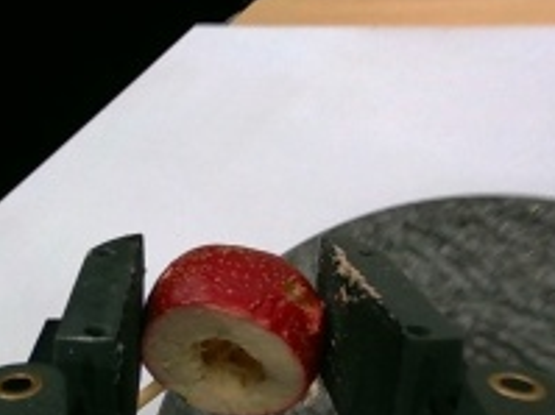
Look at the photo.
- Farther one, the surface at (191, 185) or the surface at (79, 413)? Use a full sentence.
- Of the surface at (191, 185) and the surface at (79, 413), the more remote from the camera is the surface at (191, 185).
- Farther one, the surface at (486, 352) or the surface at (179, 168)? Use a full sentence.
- Of the surface at (486, 352) and the surface at (179, 168), the more remote from the camera is the surface at (179, 168).
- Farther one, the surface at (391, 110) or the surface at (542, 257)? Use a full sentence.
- Of the surface at (391, 110) and the surface at (542, 257), the more remote from the camera is the surface at (391, 110).
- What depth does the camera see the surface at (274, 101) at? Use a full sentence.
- The range from the camera to the surface at (274, 101) is 42.3 cm.
